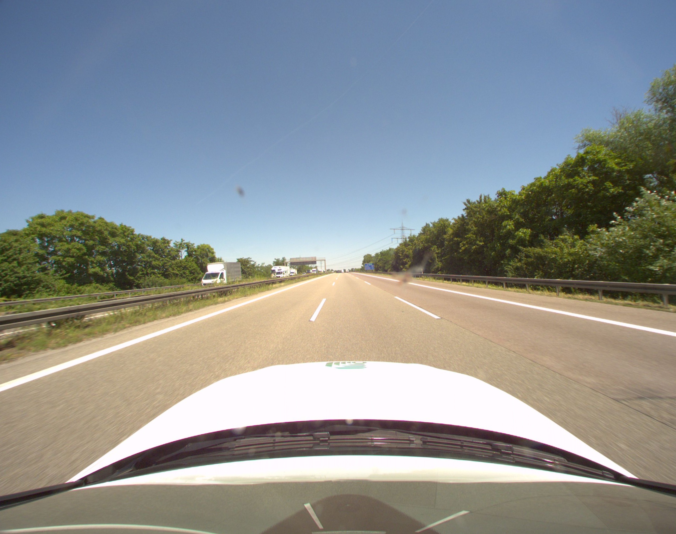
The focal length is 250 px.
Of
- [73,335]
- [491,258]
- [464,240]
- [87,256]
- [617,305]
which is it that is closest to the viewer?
[73,335]

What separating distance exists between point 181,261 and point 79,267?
17.9m

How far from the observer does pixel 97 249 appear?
1232 inches

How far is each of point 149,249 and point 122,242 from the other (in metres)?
10.4

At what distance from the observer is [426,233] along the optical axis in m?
43.2

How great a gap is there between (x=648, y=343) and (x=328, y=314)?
7273mm

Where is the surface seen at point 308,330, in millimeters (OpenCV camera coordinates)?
(-851, 1604, 6356)

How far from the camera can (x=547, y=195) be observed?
2203 cm

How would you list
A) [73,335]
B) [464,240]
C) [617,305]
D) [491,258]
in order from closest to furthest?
1. [73,335]
2. [617,305]
3. [491,258]
4. [464,240]

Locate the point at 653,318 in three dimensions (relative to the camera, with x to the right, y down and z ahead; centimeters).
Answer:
(804, 135, 655)

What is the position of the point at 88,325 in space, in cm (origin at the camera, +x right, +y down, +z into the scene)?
(-761, 176, 758)

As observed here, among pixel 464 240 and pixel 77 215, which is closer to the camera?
pixel 464 240

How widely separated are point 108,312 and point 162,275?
44710 millimetres

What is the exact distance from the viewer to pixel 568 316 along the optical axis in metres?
7.04

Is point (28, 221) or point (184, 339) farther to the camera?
point (28, 221)

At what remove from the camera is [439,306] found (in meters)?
9.56

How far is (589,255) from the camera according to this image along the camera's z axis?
46.9 ft

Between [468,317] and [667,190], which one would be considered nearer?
[468,317]

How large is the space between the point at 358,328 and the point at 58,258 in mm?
38492

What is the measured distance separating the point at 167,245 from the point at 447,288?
4896 centimetres

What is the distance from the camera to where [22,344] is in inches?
236

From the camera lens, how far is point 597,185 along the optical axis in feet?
60.2

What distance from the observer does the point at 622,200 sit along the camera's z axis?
15482 mm
